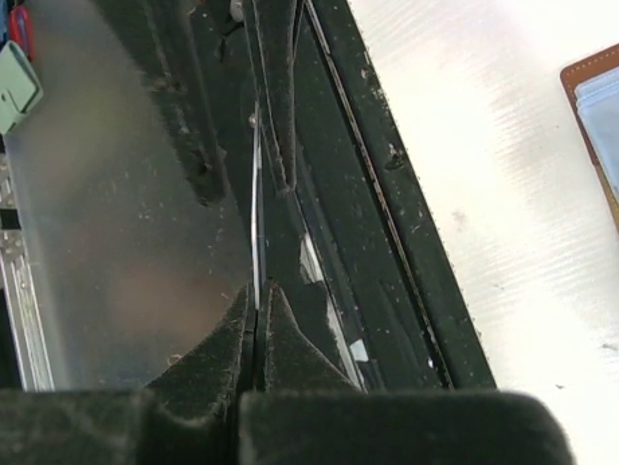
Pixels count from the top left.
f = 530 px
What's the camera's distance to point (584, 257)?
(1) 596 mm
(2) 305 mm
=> 2
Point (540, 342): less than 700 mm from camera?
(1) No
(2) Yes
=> 2
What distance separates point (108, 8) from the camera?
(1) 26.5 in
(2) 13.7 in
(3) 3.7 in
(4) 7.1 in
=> 3
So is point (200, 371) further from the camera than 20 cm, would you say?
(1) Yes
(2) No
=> 2
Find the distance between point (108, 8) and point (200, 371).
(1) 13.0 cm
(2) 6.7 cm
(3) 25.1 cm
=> 2
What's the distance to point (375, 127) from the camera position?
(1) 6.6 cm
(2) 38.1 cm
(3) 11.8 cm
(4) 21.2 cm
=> 2
